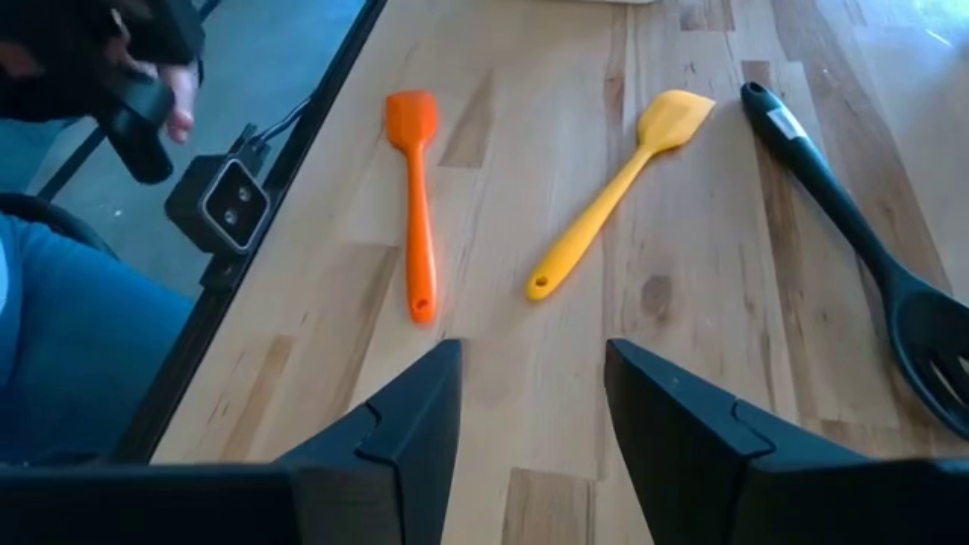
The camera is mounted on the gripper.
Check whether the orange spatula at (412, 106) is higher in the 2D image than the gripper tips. Yes.
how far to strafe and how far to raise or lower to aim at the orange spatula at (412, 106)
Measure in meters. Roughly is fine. It needs 0.07 m to the left and 0.04 m up.
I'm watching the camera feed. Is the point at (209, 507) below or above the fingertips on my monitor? The point at (209, 507) appears below the fingertips in the image.
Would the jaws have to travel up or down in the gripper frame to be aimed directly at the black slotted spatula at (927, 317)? In gripper coordinates, the vertical direction toward the black slotted spatula at (927, 317) is down.
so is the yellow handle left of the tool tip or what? No.
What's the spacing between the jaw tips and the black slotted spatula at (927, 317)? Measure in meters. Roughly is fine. It's 0.24 m.
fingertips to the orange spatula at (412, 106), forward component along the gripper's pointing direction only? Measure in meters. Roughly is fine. The orange spatula at (412, 106) is 0.29 m ahead.
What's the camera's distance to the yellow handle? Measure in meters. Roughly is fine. The yellow handle sits about 0.29 m away.
